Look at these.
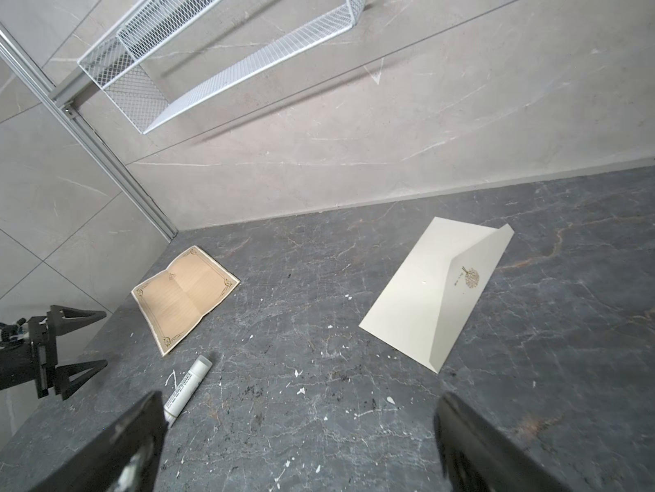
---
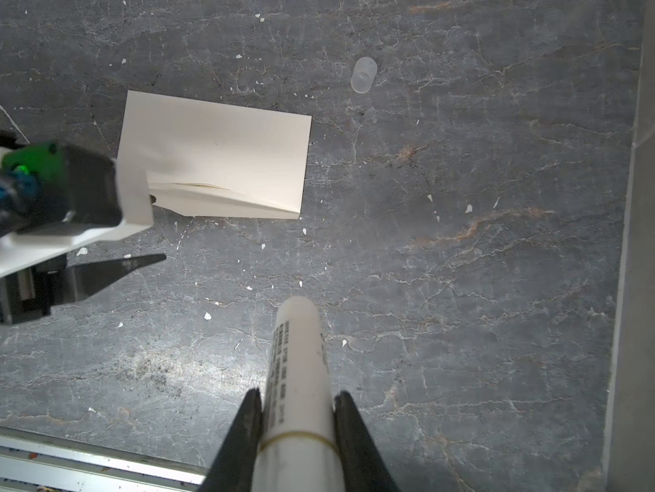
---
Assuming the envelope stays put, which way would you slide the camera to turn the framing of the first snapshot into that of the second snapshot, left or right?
Right.
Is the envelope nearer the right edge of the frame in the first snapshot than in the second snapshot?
Yes.
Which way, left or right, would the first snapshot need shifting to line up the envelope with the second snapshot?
Left.
